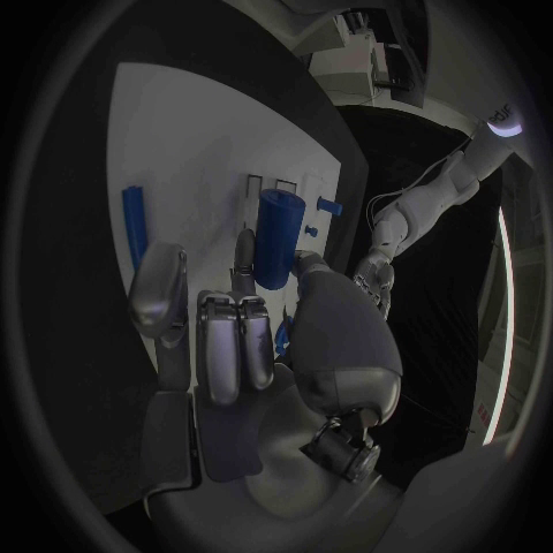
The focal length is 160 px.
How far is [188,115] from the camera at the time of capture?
84mm

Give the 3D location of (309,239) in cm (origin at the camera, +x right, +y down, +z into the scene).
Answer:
(6.7, -5.5, 28.0)

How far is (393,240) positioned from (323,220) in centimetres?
21.3

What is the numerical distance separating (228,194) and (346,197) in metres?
0.383

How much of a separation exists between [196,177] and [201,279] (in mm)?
77

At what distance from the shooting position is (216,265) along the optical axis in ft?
0.506

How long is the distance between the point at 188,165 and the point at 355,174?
19.43 inches

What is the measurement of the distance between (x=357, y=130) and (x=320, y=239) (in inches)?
51.52

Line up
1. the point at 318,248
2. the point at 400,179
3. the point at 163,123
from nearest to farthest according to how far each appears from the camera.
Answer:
the point at 163,123 < the point at 318,248 < the point at 400,179

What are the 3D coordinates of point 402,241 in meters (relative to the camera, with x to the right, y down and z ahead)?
(0.363, -0.078, 0.342)

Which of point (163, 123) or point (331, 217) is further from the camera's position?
point (331, 217)

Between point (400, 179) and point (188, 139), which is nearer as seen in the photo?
point (188, 139)

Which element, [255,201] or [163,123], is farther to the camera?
[255,201]

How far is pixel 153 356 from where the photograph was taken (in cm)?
12.1

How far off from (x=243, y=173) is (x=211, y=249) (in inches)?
2.72

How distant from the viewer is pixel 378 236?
13.74 inches

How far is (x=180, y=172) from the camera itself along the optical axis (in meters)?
0.098

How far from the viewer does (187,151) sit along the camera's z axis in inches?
3.76

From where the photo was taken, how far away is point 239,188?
14.4 centimetres

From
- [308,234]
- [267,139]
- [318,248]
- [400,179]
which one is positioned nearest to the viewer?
[267,139]

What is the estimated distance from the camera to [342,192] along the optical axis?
0.367 metres

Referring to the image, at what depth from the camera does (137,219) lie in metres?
0.074

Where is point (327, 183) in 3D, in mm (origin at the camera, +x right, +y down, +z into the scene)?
(108, -147, 277)
